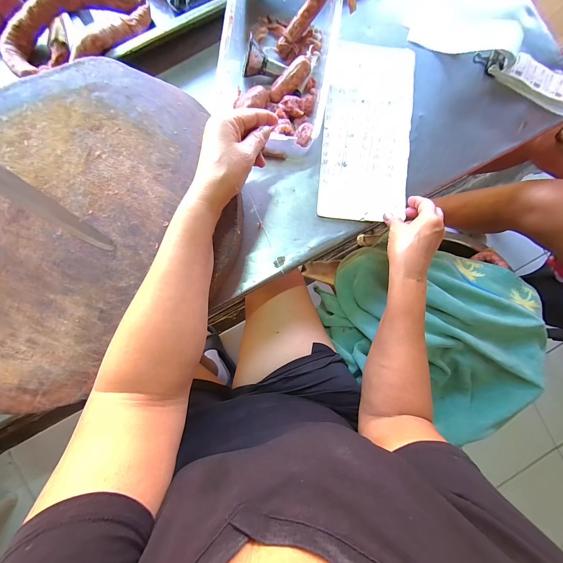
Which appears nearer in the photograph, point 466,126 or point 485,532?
point 485,532

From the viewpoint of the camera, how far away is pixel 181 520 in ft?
0.602

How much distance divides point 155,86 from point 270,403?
1.527 ft

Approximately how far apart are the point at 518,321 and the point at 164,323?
0.647 meters

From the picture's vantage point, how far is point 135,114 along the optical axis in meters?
0.333

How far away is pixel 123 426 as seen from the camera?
0.727 ft

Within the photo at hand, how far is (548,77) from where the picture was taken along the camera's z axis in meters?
0.462

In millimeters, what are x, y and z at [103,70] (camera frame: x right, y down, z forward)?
(-232, -274, 335)

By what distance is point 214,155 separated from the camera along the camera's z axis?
278mm

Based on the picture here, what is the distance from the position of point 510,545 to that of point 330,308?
1.427ft

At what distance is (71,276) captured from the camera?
0.314m

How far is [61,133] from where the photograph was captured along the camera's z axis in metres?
0.323

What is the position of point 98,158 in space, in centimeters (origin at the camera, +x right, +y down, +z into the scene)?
(-23.3, -15.6, 32.7)

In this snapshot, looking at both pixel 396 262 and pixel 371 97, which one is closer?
pixel 396 262

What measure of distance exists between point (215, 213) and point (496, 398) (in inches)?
25.63

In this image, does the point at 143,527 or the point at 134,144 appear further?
the point at 134,144

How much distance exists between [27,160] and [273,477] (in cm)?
44.9

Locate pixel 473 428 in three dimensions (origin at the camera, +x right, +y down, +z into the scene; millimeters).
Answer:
(399, 304, 534)

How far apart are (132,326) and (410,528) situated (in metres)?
0.274

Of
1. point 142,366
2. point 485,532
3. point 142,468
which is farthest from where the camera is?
point 142,366

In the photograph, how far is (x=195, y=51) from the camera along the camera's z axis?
0.446 metres

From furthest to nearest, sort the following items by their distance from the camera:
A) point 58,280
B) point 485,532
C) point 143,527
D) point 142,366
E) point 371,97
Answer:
point 371,97 > point 58,280 > point 142,366 > point 143,527 > point 485,532

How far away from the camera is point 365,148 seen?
0.444 meters
